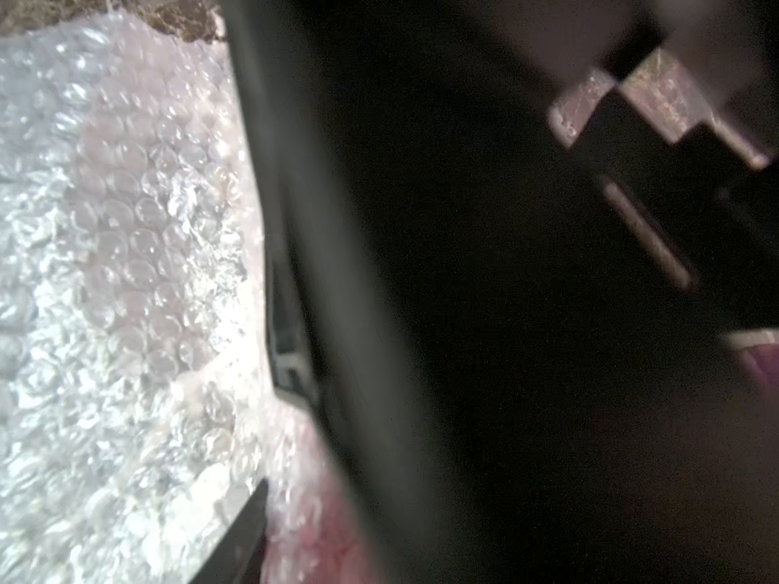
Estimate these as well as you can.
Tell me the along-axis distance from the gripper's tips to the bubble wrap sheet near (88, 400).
0.3 in.
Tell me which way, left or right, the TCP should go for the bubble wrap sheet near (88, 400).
Left.
